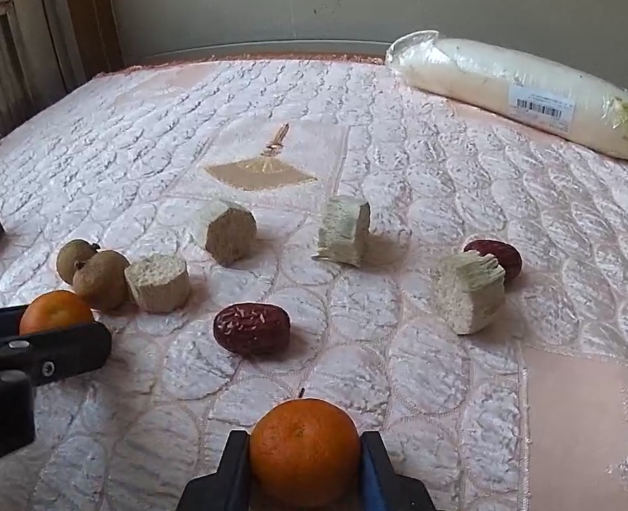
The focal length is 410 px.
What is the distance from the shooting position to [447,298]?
0.519ft

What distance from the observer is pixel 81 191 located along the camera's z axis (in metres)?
0.264

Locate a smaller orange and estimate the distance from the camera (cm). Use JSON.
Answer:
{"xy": [305, 454], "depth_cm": 9.7}

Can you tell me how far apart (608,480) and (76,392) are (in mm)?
208

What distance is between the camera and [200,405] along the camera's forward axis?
13.5 cm

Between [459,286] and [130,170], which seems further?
[130,170]

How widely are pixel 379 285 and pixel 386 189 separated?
82 mm

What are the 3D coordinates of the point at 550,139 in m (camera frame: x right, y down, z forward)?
(0.214, -0.116, 0.324)

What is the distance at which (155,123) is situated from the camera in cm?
35.8

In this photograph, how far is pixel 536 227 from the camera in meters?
0.218

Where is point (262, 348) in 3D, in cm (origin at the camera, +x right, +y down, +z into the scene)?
(-1.9, 3.4, 14.9)

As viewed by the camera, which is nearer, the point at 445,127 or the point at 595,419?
the point at 595,419

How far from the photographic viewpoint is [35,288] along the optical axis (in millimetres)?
186

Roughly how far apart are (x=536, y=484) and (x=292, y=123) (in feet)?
0.995

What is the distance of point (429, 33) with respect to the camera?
36.1 centimetres

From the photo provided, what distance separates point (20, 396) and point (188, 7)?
2.680 ft

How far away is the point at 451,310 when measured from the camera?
0.158 meters

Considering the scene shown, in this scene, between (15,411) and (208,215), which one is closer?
(15,411)
